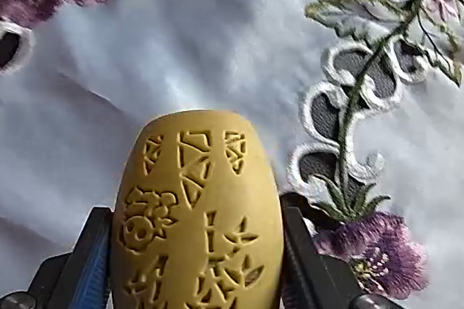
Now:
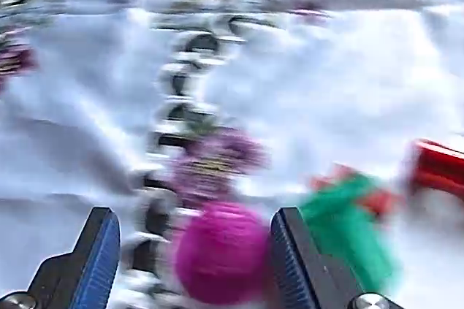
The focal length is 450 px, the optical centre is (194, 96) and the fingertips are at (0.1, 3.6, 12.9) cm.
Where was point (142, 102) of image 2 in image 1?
[268, 125]
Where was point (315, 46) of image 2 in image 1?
out of view
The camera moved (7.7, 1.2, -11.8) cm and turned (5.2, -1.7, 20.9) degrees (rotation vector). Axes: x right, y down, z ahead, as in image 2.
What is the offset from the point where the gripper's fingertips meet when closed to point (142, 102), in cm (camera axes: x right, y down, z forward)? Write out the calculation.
Same point in image 1: (268, 125)
Lens distortion: small
Without the rotation = (268, 125) rotated by (-5.2, 1.7, -20.9) degrees = (295, 134)
Parallax in x = 295 − 142 = 153 px
Pixels from centre = 295 − 194 = 101 px
Depth = (focal length × move right − pixels from centre × move ahead) ÷ parallax = (450 × 7.7 − 101 × (-11.8)) ÷ 153 = (3465 − (-1191.8)) ÷ 153 = 4656.8 ÷ 153 = 30.4 cm
Right of the camera = (x − centre x) × depth ÷ focal length = (142 − 194) × 30.4 ÷ 450 = -3.5 cm
Down from the camera = (y − centre y) × depth ÷ focal length = (102 − 96) × 30.4 ÷ 450 = 0.4 cm
Offset = (right, down, depth) − fingertips = (-3.5, 0.4, 30.4) − (0.1, 3.6, 12.9) = (-3.6, -3.2, 17.5) cm
Is that point where the fingertips would close? no
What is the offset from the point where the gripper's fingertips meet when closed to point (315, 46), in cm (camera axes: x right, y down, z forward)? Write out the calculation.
Same point in image 1: out of view, so can't triangulate
Depth by eye ≈ 31.1 cm
Right of the camera ≈ 8.6 cm
Down from the camera ≈ -3.6 cm
Offset = (right, down, depth) − fingertips = (8.6, -3.6, 31.1) − (0.1, 3.6, 12.9) = (8.5, -7.2, 18.2) cm
Is that point where the fingertips would close? no
